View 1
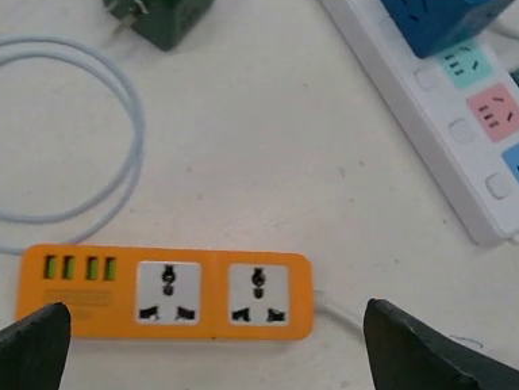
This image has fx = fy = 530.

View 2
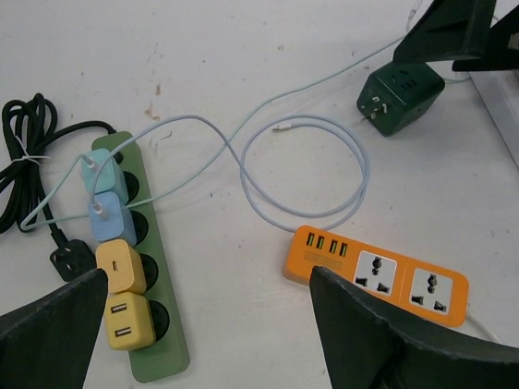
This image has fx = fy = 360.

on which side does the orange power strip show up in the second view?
right
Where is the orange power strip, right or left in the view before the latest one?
left
